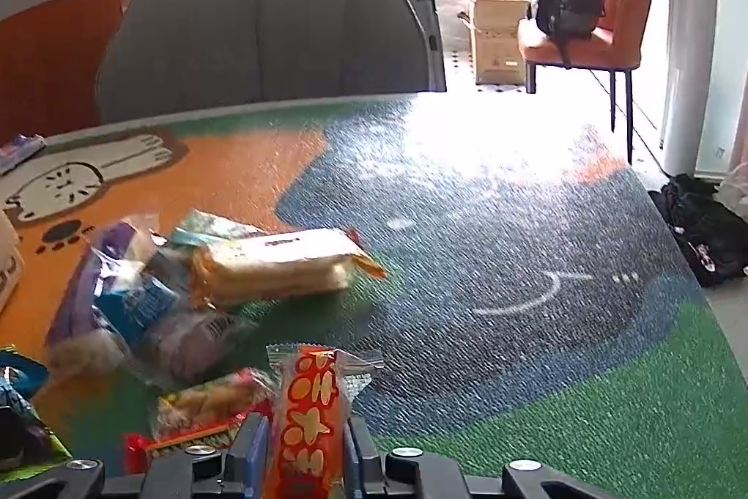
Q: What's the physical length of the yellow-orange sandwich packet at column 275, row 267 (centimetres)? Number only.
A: 10.0
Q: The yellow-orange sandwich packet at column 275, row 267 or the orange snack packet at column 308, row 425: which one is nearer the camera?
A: orange snack packet
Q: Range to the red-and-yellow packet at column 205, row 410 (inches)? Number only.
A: 9.4
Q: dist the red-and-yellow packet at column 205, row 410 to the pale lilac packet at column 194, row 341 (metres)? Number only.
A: 0.041
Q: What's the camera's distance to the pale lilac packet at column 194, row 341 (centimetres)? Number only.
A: 26.6
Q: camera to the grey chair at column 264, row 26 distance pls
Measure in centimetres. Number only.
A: 70.9
